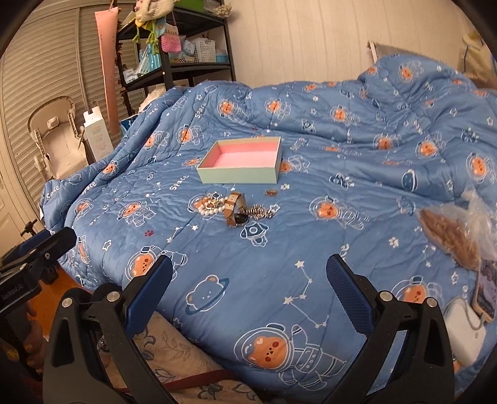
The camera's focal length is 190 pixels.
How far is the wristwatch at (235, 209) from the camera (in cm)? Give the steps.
Real span ≈ 6.1 cm
Endpoints: (232, 192), (238, 226)
Span in the image = √((238 - 232)² + (226 - 192)²) = 35 px
Distance = focal length × real span / span in the image = 190 × 6.1 / 35 = 33.1 cm
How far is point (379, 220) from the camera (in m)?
0.30
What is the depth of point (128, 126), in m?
0.77
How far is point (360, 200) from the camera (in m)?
0.35
